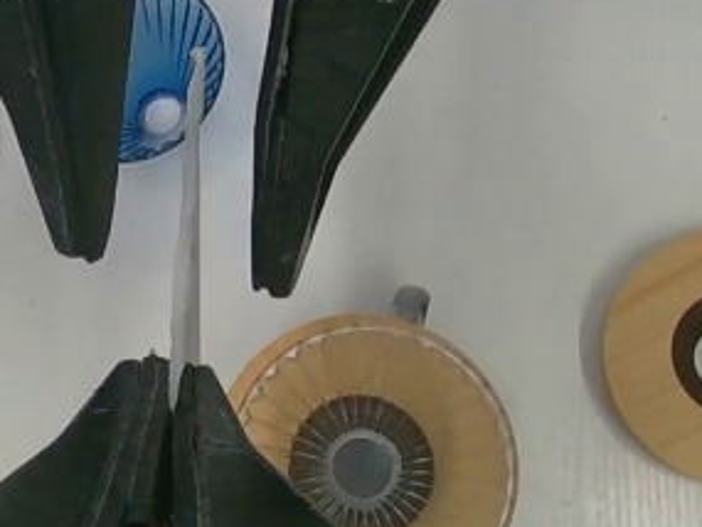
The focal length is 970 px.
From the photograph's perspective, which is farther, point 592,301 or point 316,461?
point 592,301

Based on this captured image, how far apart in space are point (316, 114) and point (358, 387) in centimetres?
24.3

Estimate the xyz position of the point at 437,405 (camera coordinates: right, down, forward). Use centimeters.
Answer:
(3.2, 5.5, 38.3)

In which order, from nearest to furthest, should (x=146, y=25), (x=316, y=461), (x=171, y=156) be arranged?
(x=316, y=461) < (x=146, y=25) < (x=171, y=156)

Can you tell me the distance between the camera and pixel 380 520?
377 millimetres

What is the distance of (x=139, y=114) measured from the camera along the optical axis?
1.705 feet

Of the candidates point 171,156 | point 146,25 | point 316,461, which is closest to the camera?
point 316,461

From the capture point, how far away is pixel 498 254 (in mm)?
501

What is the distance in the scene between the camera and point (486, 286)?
1.633 ft

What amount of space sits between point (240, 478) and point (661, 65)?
0.471 metres

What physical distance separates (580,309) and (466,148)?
9.8 centimetres

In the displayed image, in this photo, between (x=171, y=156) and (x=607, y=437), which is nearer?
(x=607, y=437)

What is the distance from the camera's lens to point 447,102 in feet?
1.695

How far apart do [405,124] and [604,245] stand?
4.59 inches

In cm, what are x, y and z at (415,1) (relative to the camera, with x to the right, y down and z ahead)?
(0.8, -3.6, 13.6)

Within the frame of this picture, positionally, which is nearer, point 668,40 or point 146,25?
point 146,25

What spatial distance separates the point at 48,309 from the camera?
1.652 feet

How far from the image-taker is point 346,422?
384 millimetres

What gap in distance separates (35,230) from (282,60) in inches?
15.80

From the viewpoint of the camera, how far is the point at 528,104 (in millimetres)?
515

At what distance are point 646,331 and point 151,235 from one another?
0.817 feet

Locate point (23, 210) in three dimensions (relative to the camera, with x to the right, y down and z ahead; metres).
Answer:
(-0.181, -0.029, 0.514)

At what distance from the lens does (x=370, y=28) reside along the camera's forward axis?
140mm
